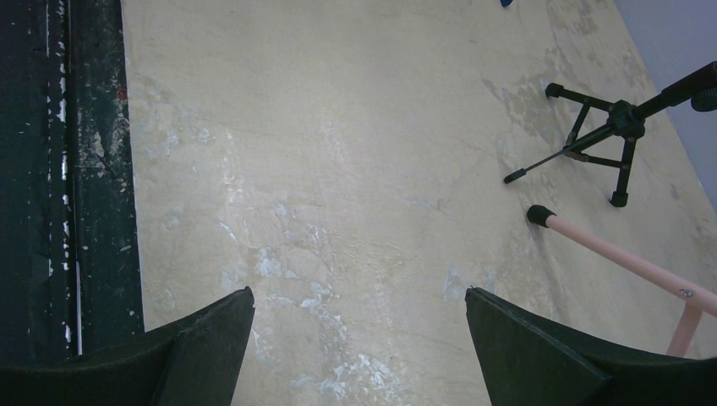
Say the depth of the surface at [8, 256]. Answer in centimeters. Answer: I'd estimate 22.9 centimeters.
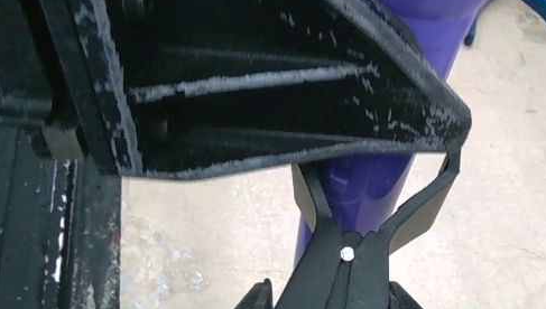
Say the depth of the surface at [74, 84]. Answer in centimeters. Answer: I'd estimate 9.7 centimeters.
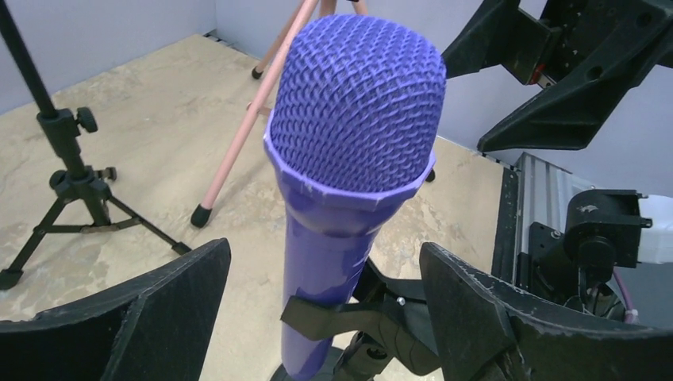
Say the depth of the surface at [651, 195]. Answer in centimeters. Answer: I'd estimate 37.5 centimeters.
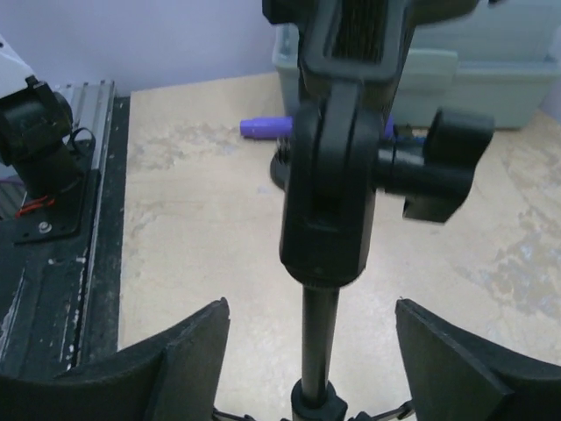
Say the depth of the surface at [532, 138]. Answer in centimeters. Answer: I'd estimate 57.9 centimeters.
